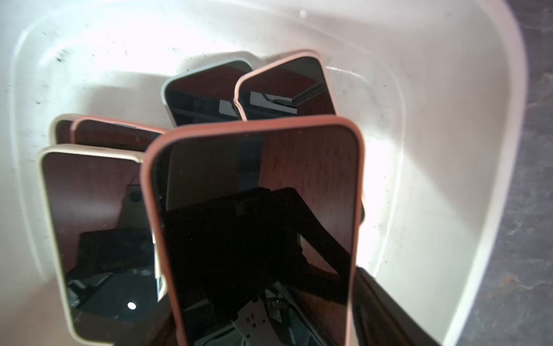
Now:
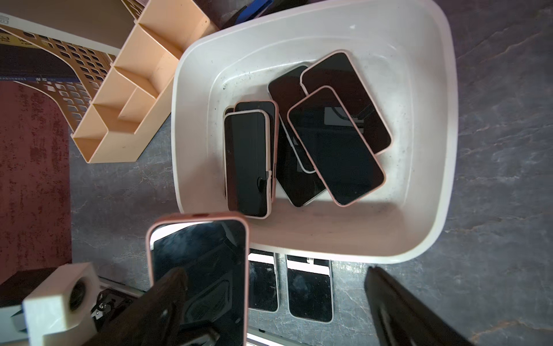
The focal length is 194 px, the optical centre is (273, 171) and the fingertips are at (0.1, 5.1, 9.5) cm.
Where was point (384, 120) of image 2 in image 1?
[362, 182]
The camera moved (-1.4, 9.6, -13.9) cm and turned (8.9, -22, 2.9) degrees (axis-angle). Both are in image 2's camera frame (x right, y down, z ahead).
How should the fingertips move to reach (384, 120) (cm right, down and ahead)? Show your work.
In image 1: (362, 182)
Lens distortion: small
With the camera's turn undone = (362, 182) rotated by (-8.9, 22, -2.9) degrees = (484, 213)
Disparity in x = 484 − 384 = 100 px
Pixels from centre = 484 − 273 = 211 px
Depth = (focal length × move right − pixels from centre × move ahead) ÷ disparity = (194 × (-1.4) − 211 × (-13.9)) ÷ 100 = (-271.6 − (-2932.9)) ÷ 100 = 2661.3 ÷ 100 = 26.6 cm
Right of the camera ≈ 15.2 cm
Down from the camera ≈ -6.4 cm
From the fingertips = (right, down, depth) − fingertips = (15.2, -6.4, 26.6) − (0.1, 5.1, 9.5) = (15.1, -11.5, 17.1) cm
Between the fingers? no
